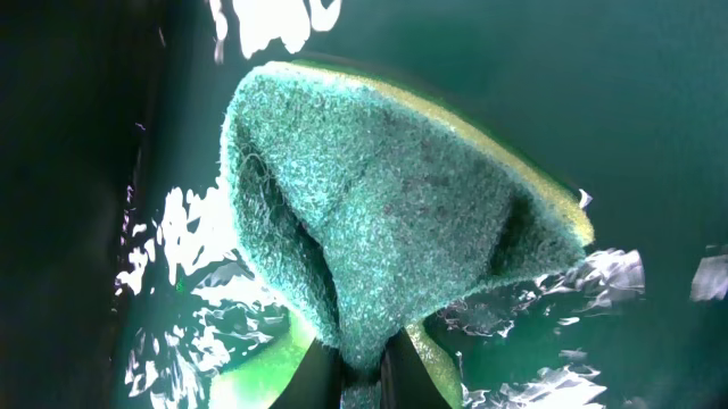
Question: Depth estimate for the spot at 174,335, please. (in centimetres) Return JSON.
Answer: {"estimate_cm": 11.7}

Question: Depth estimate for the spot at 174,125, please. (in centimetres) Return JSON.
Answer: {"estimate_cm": 9.4}

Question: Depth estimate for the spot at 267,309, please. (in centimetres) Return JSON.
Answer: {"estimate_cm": 11.1}

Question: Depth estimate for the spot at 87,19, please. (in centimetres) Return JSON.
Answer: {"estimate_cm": 7.1}

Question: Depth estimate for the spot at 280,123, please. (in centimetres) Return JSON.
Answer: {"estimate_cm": 6.9}

